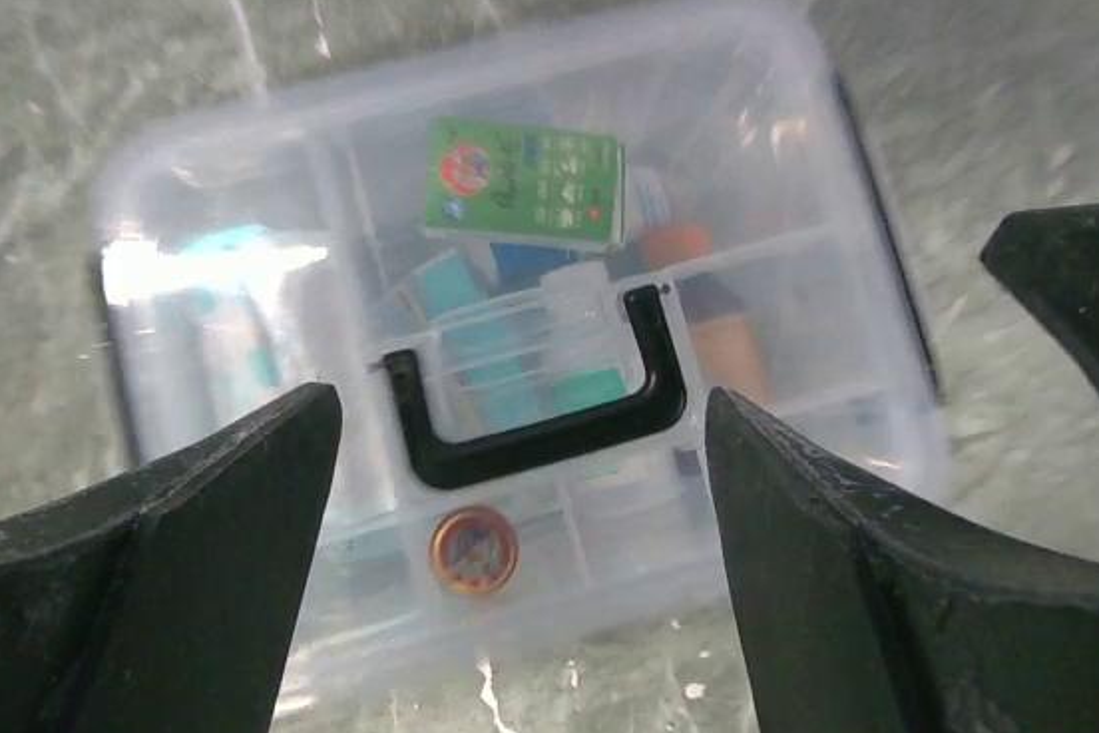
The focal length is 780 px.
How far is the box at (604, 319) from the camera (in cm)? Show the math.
Actual size ≈ 22.1 cm
Edge pixels: (133, 439), (892, 247)
Size in pixels = √((892 − 133)² + (439 − 247)²) = 783 px
Depth = focal length × actual size ÷ size in pixels = 780 × 22.1 ÷ 783 = 22.0 cm
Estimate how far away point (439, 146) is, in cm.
22.7
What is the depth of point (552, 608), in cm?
33.3
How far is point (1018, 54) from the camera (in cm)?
37.5
